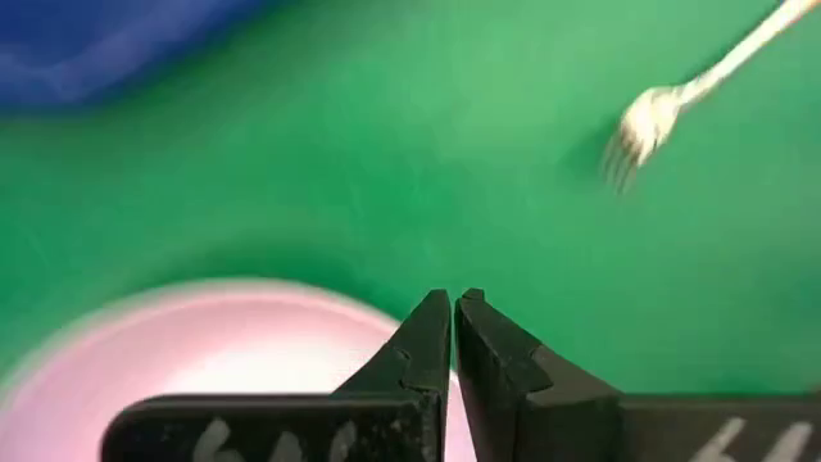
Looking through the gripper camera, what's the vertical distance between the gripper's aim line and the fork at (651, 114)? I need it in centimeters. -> 4.0 cm up
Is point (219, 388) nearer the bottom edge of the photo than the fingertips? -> Yes
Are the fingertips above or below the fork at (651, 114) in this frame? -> Below
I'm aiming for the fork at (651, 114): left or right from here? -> Right
